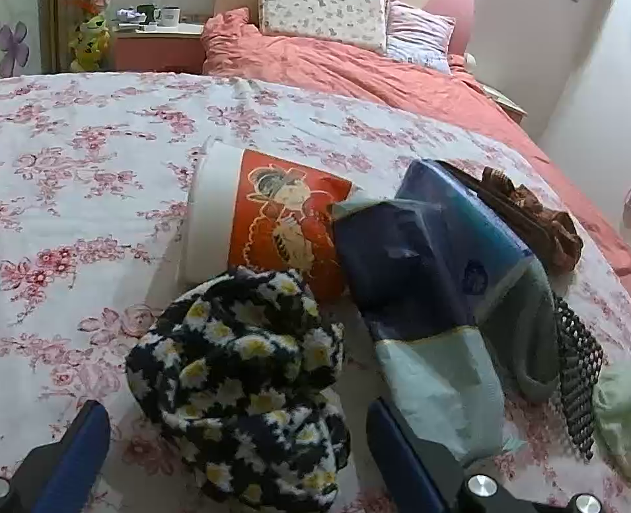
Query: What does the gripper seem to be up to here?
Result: Picking up items from a bed
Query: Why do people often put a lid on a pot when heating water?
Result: A lid traps heat and steam, so the water boils faster.
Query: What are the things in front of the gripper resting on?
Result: They are resting on a bed covered with a white sheet with a pink and red floral print.
Query: What's the camera depth reading for the black daisy-print cloth seen at [242, 389] (centimetres)?
Result: About 9.4cm
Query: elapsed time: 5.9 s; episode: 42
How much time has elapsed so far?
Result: 5.9 seconds
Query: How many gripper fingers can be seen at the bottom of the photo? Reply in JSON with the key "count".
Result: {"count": 2}
